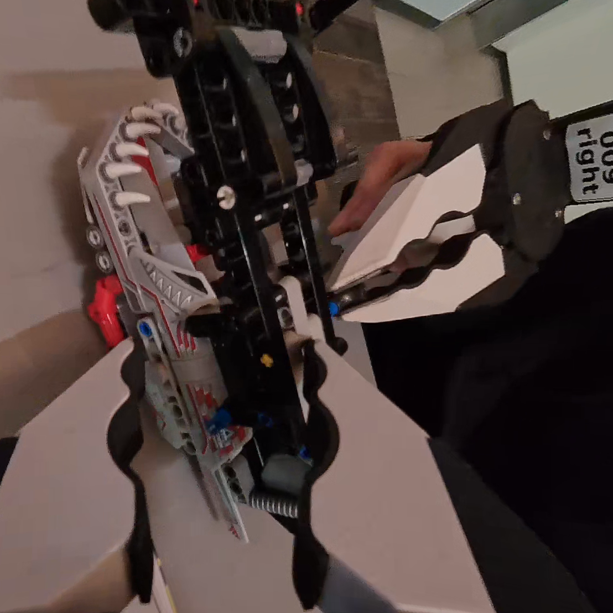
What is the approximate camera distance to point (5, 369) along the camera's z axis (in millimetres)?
132

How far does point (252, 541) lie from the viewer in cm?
21.0

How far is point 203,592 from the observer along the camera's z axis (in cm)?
17.8

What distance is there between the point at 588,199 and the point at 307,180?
0.193m

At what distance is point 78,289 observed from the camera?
6.35 inches

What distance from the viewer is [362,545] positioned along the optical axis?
0.068 m

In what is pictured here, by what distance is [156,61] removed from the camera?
0.352ft

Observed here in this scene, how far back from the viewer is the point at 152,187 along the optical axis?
0.484 feet

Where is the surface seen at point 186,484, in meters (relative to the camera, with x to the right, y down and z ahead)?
(-0.055, 0.081, 0.184)

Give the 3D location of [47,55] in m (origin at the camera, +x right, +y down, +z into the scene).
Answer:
(-0.099, -0.092, 0.173)

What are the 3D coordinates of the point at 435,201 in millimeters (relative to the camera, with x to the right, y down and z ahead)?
(52, -41, 218)

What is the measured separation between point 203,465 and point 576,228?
44.2cm

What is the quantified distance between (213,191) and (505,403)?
373 mm

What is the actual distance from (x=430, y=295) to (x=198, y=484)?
0.443 ft

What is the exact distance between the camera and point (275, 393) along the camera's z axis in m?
0.136

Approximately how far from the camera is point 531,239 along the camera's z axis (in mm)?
262
